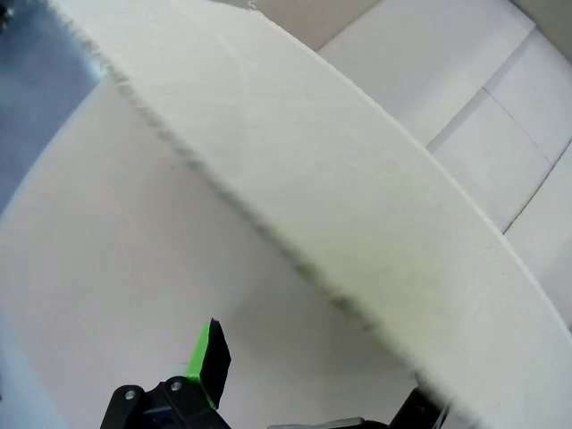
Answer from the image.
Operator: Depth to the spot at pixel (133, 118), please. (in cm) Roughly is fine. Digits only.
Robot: 28
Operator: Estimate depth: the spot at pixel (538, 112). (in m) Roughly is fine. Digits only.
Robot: 0.22
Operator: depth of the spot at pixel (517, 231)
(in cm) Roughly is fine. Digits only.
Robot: 22
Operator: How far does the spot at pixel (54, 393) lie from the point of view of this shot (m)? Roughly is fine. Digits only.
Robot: 0.29
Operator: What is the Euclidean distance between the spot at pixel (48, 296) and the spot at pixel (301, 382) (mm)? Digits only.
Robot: 293
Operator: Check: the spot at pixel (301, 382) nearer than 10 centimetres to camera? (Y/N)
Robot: N
